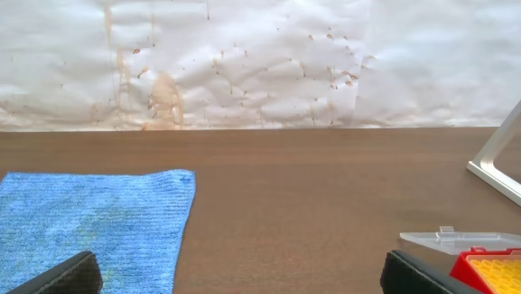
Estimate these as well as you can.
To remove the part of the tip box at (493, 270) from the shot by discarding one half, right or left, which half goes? Right
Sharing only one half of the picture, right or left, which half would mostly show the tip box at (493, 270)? Right
